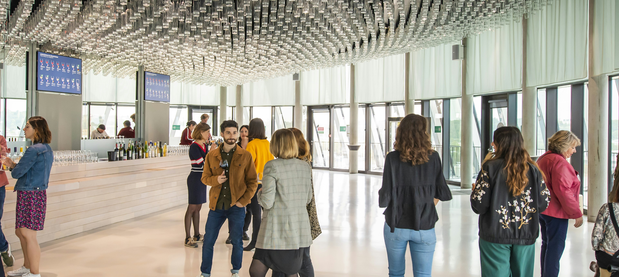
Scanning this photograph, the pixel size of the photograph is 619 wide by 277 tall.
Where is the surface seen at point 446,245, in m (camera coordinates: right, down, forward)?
(1.86, 1.47, 6.66)

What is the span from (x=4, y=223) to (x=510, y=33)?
10.5 m

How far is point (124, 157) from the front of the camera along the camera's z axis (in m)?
9.86

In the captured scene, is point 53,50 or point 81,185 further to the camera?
point 53,50

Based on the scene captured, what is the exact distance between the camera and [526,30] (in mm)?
10504

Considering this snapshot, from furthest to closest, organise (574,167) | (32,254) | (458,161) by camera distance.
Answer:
(458,161) > (574,167) > (32,254)

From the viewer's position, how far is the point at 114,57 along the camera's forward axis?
1259 centimetres

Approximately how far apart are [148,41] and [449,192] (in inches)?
339

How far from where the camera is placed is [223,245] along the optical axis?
649 centimetres

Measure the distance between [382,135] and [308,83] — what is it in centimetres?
395

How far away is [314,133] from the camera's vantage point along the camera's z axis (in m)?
20.8

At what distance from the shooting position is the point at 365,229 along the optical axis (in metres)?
7.75

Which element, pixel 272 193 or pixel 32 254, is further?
pixel 32 254

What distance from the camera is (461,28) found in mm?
10785

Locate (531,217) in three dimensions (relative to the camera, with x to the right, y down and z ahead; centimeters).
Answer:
(143, 51, 318)

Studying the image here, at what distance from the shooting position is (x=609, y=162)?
8626 millimetres

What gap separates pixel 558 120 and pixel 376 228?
5.11 metres

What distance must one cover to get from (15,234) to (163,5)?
4.04m

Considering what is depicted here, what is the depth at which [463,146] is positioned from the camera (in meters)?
13.9

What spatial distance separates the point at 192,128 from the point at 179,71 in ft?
16.0

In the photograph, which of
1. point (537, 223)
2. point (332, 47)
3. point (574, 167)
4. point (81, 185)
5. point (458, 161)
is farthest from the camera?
point (458, 161)

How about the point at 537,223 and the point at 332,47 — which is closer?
the point at 537,223

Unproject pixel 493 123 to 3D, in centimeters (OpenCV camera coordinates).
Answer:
(505, -39, 1362)
